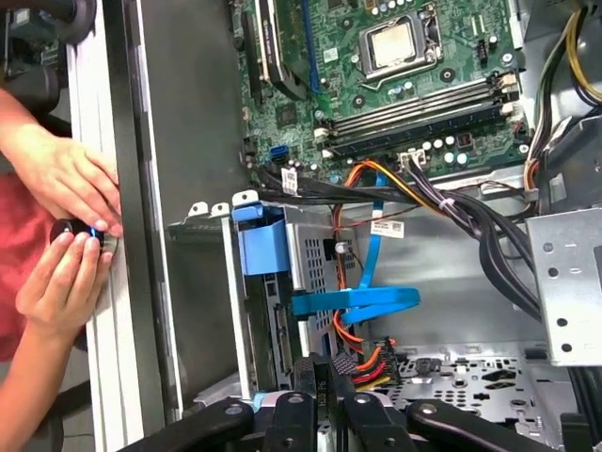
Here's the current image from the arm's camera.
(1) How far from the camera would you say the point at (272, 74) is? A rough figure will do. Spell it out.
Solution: two hundred ninety-nine millimetres
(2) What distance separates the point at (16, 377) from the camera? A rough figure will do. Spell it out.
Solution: five hundred seven millimetres
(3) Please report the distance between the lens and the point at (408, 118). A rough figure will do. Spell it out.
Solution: three hundred thirteen millimetres
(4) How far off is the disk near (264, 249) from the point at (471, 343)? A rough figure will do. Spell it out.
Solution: two hundred ten millimetres
